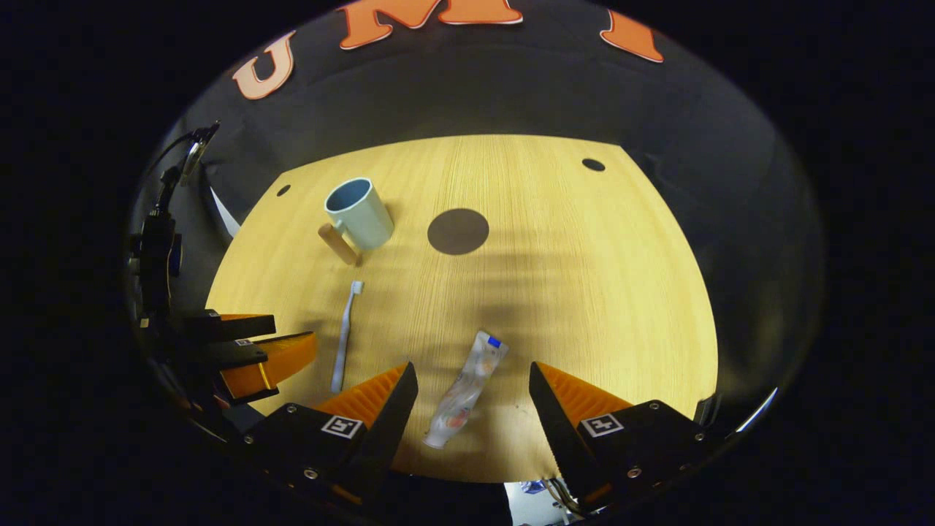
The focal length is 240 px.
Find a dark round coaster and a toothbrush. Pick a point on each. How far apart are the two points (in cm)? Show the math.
Dark round coaster: pixel (459, 229), depth ≈ 30.1 cm
Toothbrush: pixel (359, 283), depth ≈ 27.3 cm
Offset in the image plane ≈ 14.5 cm
Depth offset = 30.1 - 27.3 = 2.8 cm
Distance = sqrt(offset in the image plane^2 + depth offset^2) = sqrt(14.5^2 + 2.8^2) = 14.8 cm
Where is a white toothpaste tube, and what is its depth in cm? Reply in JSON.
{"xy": [472, 388], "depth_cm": 18.8}
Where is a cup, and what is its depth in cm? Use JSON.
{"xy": [355, 209], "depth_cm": 23.2}
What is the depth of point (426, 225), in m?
0.31
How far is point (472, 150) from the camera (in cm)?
40.6
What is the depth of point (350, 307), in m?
0.27
